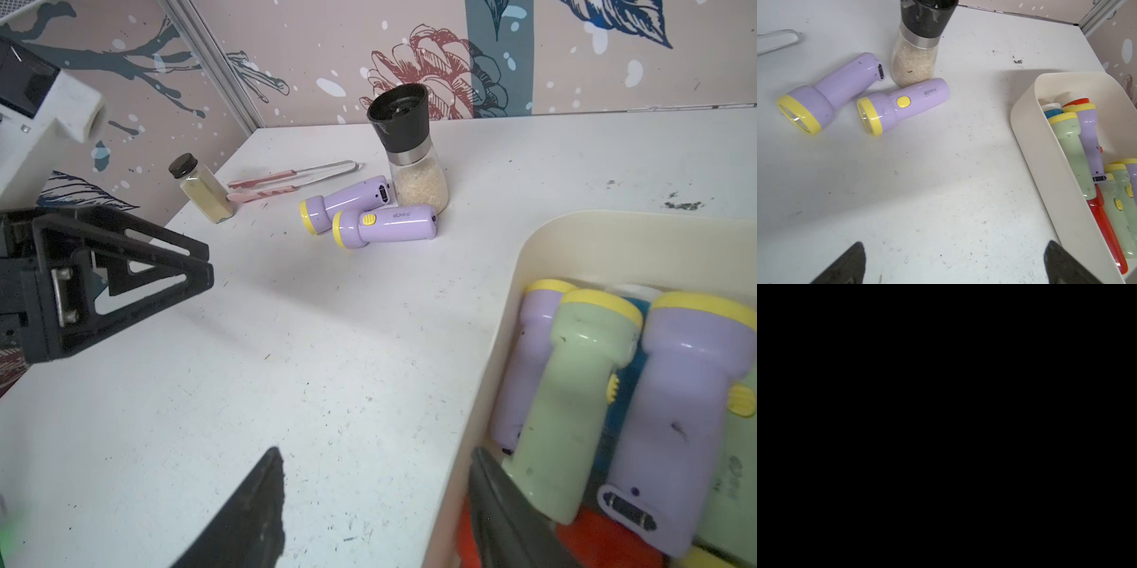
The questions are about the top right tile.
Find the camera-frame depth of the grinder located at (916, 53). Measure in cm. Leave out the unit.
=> 23.6
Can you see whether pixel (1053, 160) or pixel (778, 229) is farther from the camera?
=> pixel (1053, 160)
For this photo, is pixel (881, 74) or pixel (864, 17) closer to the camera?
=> pixel (881, 74)
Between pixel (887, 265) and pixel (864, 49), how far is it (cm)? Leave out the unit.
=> 28.0
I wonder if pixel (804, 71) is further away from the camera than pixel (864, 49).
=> nope
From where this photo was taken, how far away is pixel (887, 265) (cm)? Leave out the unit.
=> 20.0
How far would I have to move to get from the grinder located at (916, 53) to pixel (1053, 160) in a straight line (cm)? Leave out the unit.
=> 22.6
